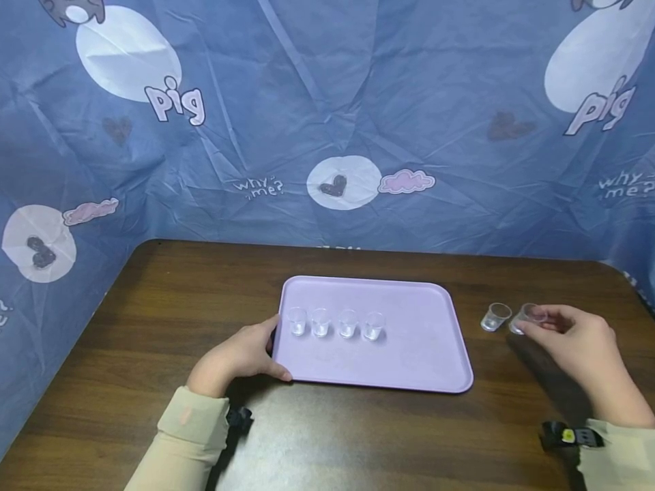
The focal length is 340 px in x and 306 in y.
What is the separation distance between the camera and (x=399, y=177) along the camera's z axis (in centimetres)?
59.1

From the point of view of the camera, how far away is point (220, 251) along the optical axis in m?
0.73

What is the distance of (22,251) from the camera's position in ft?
1.36

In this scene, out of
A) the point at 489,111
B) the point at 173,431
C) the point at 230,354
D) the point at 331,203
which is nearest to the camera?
the point at 173,431

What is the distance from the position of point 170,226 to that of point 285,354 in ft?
1.26

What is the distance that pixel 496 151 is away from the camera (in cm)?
54.2

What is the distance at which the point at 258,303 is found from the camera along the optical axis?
0.63m

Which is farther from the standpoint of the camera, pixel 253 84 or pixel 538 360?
pixel 538 360

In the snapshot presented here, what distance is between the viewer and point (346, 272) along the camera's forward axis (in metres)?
0.71

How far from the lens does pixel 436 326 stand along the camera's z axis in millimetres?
605

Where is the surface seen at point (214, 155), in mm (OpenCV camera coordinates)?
(-185, -164, 547)

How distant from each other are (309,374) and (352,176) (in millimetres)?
359

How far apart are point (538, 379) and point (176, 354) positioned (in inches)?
22.40

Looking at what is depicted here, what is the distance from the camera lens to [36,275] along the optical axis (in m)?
0.44

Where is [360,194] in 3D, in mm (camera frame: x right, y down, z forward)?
(56, -100, 615)

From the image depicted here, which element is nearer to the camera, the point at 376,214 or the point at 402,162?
the point at 402,162

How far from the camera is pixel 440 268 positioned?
74.1 cm

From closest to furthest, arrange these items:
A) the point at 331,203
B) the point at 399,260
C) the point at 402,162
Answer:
the point at 402,162 → the point at 331,203 → the point at 399,260

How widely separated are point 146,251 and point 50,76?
15.96 inches

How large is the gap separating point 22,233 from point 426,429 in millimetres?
623

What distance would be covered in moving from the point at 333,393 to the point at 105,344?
0.39 meters

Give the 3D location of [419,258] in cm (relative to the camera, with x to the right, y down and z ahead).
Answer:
(19.6, 3.1, 76.5)

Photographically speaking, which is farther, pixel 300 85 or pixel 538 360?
pixel 538 360
